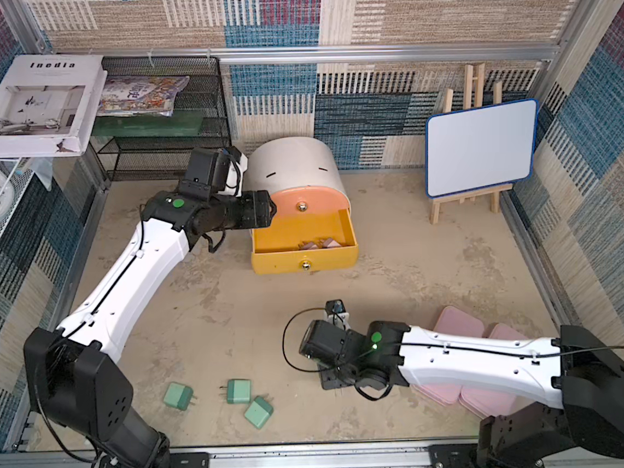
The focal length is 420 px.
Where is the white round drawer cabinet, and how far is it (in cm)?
(294, 162), 95.1 cm
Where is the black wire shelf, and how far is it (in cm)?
(158, 116), 83.3 cm
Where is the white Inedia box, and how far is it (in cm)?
(41, 105), 76.4 cm
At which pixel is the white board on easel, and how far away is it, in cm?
(476, 150), 101.7 cm
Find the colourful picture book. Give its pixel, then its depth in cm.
(144, 95), 85.6 cm
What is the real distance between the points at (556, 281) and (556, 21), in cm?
60.9
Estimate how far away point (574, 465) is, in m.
0.773
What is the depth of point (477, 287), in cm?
99.9
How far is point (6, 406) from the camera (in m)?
0.840
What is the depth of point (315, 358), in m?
0.628
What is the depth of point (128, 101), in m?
0.840
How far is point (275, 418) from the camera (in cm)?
81.0
